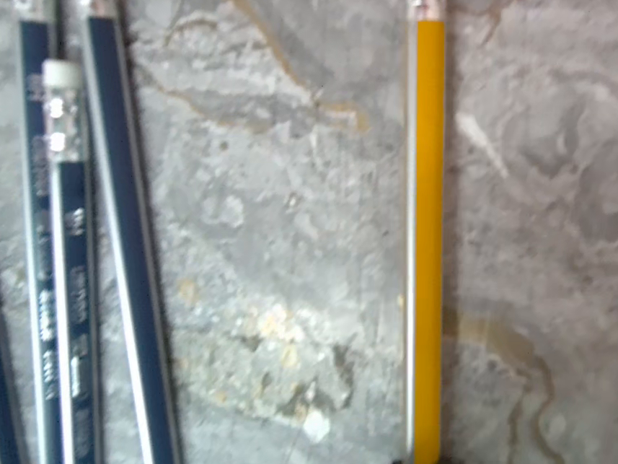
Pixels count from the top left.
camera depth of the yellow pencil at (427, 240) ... 0.086 m
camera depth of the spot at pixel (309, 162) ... 0.099 m
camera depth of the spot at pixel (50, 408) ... 0.136 m
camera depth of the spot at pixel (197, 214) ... 0.114 m
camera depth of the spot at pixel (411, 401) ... 0.091 m
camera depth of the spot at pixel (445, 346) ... 0.092 m
